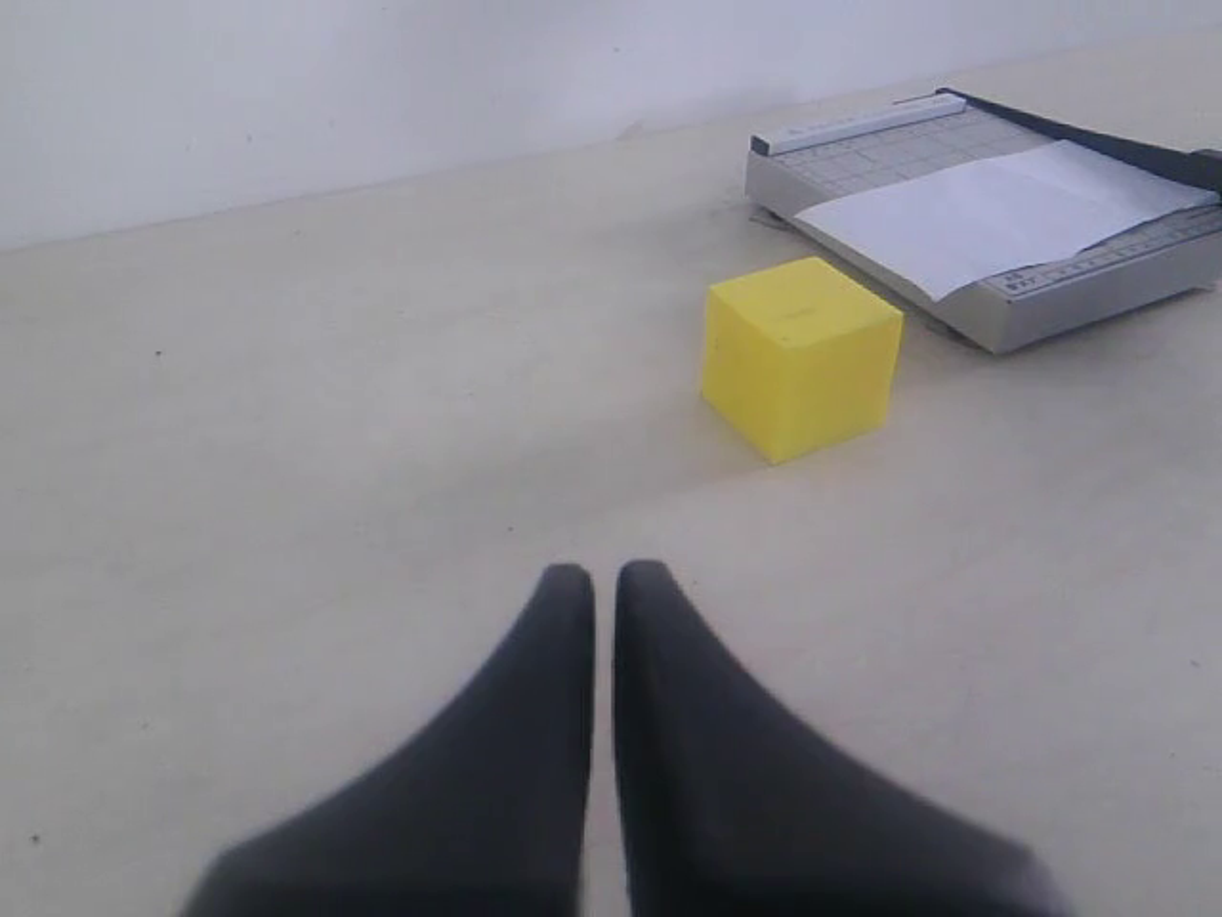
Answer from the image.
The yellow cube located at (799, 342) measures 9.1 centimeters across.
Out of the yellow cube located at (799, 342) and the white paper located at (965, 224), closest to the camera is the yellow cube.
